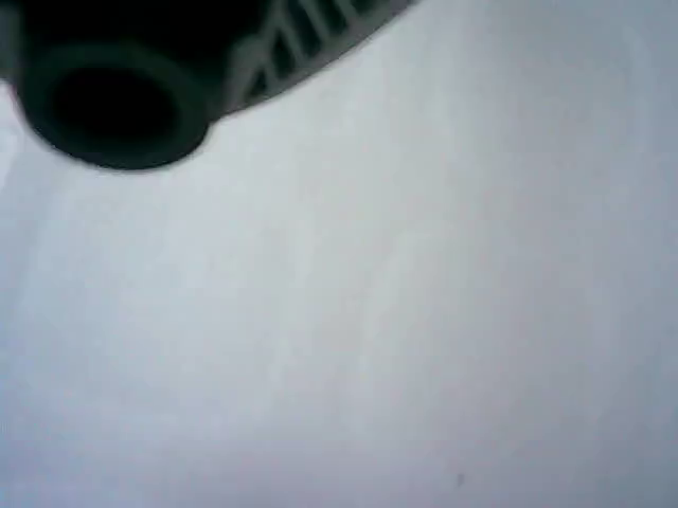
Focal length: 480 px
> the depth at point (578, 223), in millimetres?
233 mm
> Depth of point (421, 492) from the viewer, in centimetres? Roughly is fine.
26 cm
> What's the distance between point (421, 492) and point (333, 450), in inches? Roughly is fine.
2 in
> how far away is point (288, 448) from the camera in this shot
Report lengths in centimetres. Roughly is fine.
26 cm
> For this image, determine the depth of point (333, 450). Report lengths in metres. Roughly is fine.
0.26 m
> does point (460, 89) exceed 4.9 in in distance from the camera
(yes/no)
yes
